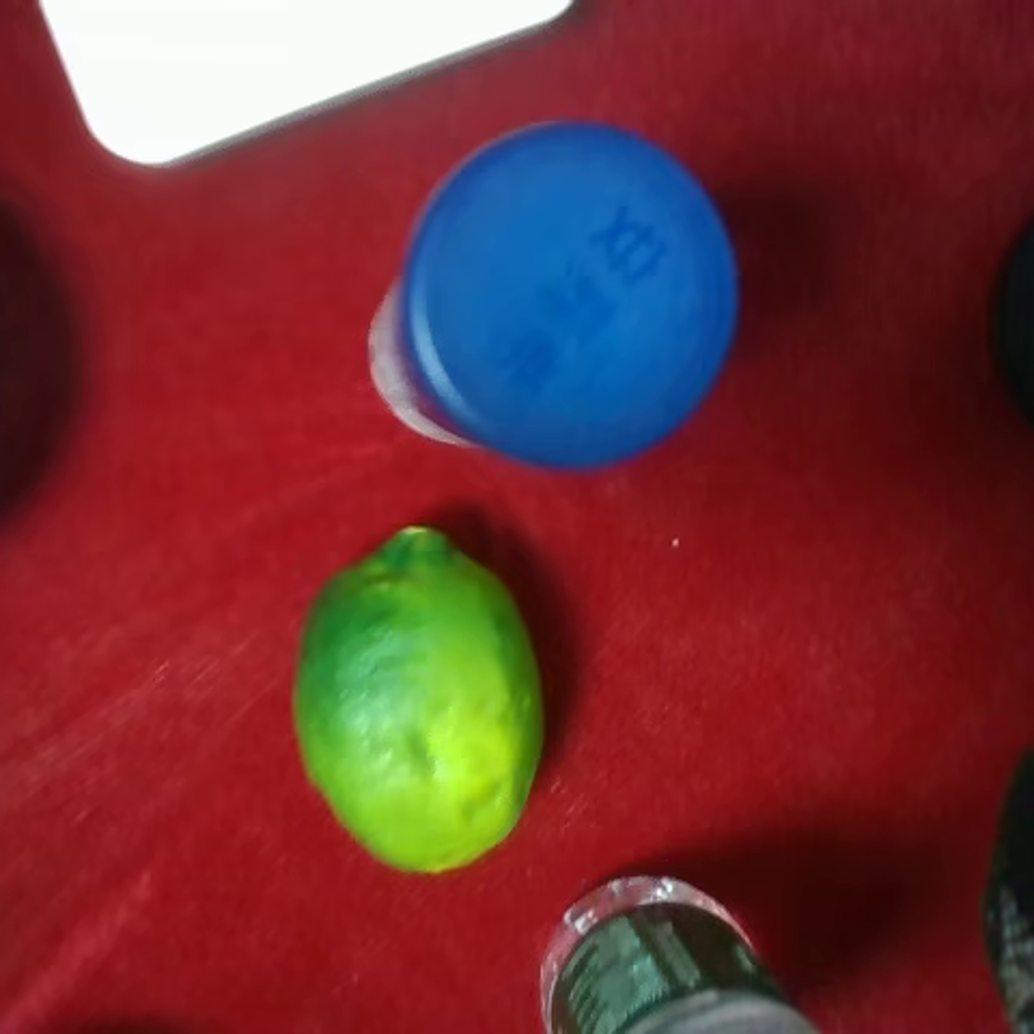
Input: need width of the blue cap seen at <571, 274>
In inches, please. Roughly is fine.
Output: 2 inches
